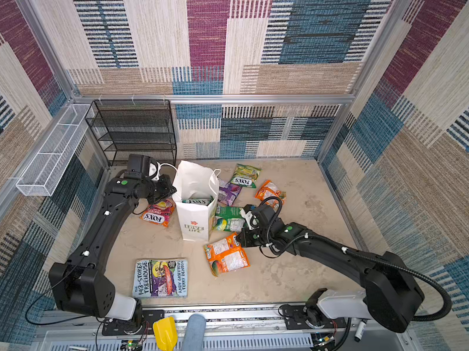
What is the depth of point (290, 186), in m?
1.130
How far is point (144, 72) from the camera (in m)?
0.891
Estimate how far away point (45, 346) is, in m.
0.703
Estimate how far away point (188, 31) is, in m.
0.779
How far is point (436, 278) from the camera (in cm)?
64.9
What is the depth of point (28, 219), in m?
0.715
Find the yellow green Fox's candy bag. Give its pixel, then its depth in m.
(244, 175), 1.124 m
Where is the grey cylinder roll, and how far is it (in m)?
(194, 337), 0.689 m
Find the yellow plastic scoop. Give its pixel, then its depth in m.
(166, 335), 0.715 m
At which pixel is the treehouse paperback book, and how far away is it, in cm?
(153, 278), 81.3 cm
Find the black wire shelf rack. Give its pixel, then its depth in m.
(123, 128), 1.105 m
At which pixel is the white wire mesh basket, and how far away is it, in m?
(44, 175), 0.718 m
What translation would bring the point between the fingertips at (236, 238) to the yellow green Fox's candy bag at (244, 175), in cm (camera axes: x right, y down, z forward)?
7.5, -24.9, 26.9
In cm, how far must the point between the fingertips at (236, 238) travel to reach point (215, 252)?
10.0
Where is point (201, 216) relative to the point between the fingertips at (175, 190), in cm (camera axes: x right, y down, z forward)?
9.5, 9.2, -2.8
